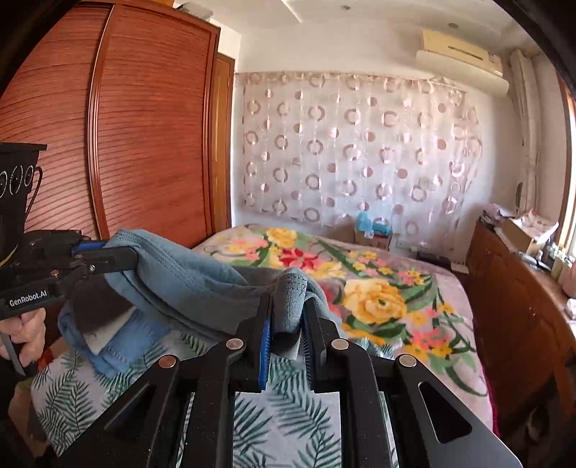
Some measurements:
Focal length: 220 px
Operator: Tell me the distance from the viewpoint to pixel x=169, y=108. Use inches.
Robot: Depth: 31.7 inches.
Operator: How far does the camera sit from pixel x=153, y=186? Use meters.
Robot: About 0.883 meters.
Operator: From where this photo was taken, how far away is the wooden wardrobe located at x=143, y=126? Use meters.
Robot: 0.717 meters from the camera.
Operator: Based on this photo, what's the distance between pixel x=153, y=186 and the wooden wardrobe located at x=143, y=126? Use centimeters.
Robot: The distance is about 28.1 centimeters.
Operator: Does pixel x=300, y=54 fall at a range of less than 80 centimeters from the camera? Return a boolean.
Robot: false
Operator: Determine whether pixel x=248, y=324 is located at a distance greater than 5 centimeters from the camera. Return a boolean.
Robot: true
